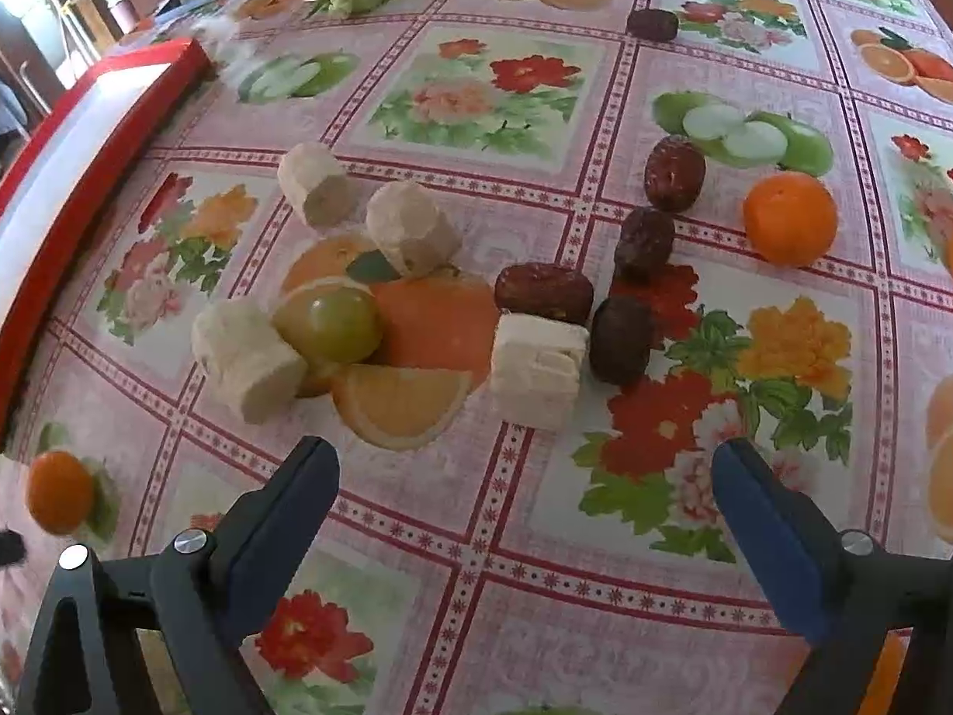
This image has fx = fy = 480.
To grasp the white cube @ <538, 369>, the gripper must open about 0.9 in.
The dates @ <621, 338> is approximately 0.7 in in width.
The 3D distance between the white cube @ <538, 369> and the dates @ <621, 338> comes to 1.2 in.
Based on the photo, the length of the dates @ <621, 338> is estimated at 1.0 in.
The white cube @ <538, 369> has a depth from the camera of 4.5 in.
